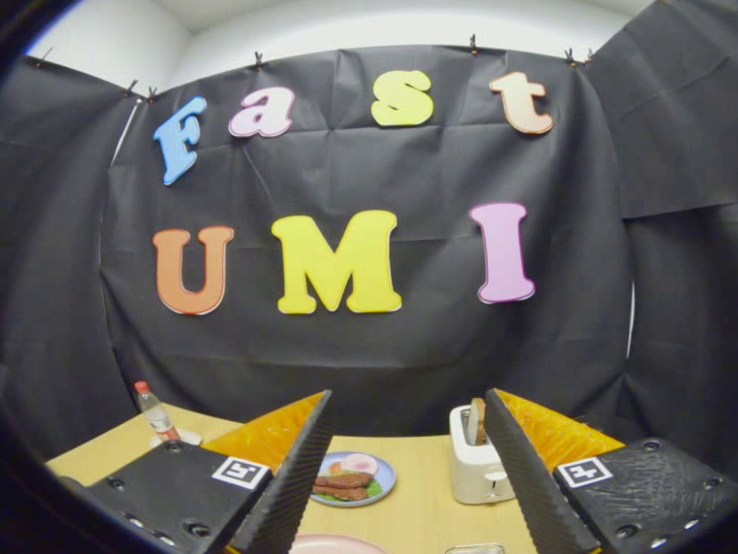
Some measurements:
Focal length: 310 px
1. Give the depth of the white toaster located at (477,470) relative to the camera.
366 mm
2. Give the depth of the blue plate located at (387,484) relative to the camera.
491 mm
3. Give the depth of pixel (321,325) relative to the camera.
834 mm
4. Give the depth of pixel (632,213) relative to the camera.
633 mm
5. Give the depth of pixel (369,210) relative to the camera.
840 mm
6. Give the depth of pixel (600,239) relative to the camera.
698 mm
